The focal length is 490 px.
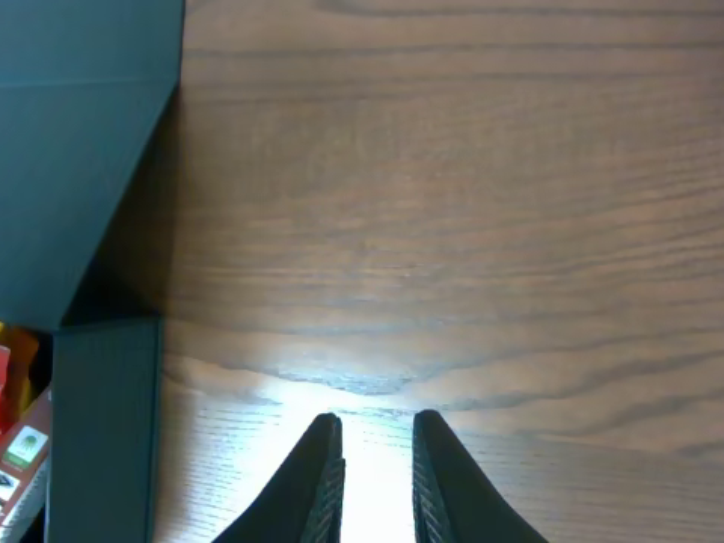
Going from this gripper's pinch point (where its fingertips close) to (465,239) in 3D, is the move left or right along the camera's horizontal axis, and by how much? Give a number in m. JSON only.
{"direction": "right", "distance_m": 0.056}

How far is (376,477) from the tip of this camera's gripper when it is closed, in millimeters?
218

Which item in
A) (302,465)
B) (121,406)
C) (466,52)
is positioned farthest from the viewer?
(121,406)

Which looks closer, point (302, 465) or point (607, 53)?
point (302, 465)

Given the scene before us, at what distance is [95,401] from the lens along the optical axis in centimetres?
29.7

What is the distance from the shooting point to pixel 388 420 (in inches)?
11.45

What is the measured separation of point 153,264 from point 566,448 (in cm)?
28.9

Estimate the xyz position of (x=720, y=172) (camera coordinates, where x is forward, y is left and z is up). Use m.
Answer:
(0.231, -0.173, 0.048)

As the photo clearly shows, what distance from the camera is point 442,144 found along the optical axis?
0.909 feet

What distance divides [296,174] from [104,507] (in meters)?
0.24

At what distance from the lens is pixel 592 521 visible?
25.3 cm

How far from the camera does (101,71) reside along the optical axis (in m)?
0.36

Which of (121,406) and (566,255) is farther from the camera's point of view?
(121,406)

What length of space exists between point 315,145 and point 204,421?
0.20m

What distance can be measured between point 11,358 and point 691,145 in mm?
411

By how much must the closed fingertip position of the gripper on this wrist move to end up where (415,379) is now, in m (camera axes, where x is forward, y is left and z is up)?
(0.190, -0.030, -0.028)

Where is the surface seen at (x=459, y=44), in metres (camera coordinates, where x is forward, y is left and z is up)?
(0.273, -0.055, 0.128)

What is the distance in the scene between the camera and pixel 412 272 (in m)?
0.28

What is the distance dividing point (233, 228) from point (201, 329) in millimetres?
73

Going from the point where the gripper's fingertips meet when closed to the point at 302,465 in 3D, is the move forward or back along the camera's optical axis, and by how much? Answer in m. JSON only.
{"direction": "back", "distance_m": 0.024}

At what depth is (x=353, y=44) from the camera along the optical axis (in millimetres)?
295

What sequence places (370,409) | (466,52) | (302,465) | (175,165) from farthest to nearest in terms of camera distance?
1. (175,165)
2. (370,409)
3. (466,52)
4. (302,465)

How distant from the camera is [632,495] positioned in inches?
9.70

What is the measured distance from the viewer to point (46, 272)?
28.6cm

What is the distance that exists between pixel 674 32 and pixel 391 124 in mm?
150

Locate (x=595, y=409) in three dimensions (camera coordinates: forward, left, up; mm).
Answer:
(252, -121, -72)

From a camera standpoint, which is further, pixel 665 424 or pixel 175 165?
pixel 175 165
